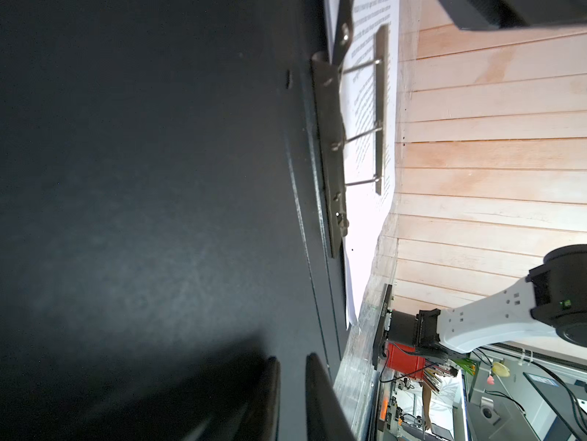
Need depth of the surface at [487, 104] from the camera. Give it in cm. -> 59.9 cm
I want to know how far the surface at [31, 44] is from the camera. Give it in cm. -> 3.1 cm
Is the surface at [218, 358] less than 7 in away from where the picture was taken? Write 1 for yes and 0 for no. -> 1
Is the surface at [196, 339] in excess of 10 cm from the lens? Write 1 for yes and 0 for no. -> 0
